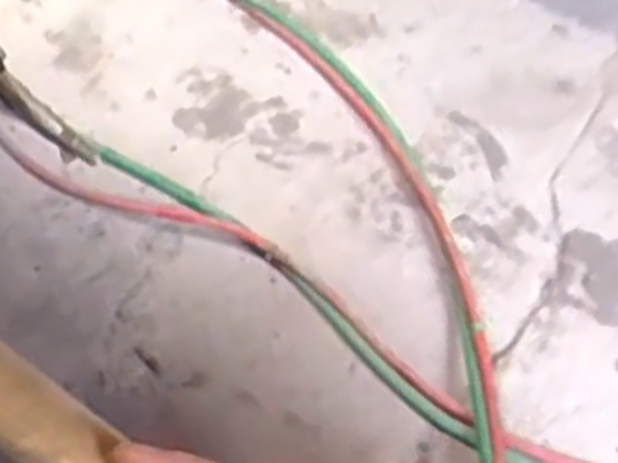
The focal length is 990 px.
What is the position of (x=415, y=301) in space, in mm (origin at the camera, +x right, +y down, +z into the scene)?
(107, 74, 1038)

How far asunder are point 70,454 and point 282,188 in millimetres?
812

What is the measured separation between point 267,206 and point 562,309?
1.053 feet

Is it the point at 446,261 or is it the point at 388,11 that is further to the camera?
the point at 388,11

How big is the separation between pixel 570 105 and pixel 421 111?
16.7cm

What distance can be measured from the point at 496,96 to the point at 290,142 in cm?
25.0

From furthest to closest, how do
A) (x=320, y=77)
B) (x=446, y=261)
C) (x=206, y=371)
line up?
(x=320, y=77), (x=446, y=261), (x=206, y=371)

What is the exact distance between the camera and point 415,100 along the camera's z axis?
1.207 metres

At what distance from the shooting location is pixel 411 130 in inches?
46.32

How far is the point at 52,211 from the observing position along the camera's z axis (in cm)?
103.0

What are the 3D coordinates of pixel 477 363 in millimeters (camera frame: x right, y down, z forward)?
(162, 131, 997)

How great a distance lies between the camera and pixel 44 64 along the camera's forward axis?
1198 mm

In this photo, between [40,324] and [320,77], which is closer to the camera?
[40,324]

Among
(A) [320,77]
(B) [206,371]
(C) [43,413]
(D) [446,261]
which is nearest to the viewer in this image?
(C) [43,413]

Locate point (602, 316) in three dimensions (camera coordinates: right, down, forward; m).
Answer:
(0.295, 0.091, 1.068)

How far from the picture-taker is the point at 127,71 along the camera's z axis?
120.4 cm

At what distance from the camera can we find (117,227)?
104.9 centimetres

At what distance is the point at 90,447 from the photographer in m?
0.291

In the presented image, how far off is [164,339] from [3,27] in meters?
0.488

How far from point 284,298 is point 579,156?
14.83 inches

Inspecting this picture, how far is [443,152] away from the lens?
3.839ft

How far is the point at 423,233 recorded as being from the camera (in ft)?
3.577

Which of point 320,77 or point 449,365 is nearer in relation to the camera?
point 449,365
